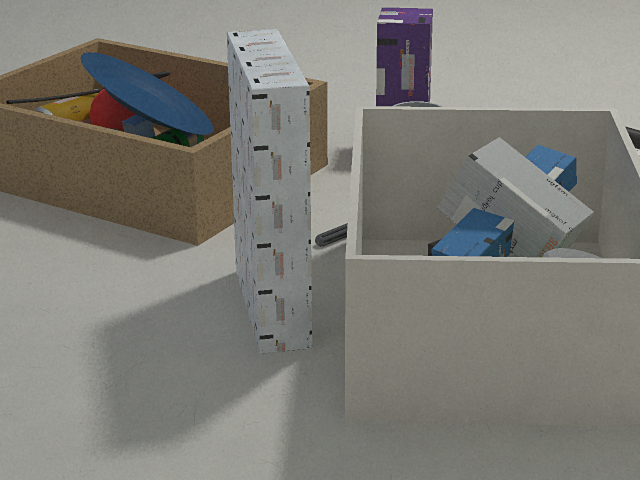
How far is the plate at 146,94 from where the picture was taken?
Close to 1.75 m.
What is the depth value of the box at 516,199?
I'd estimate 1.30 m.
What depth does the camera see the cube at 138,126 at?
The cube at 138,126 sits about 1.67 m away.
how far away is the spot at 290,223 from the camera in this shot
The camera is 1.29 m from the spot at 290,223.
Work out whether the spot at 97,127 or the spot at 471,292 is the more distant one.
The spot at 97,127 is further away.
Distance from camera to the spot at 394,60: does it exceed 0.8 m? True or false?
true
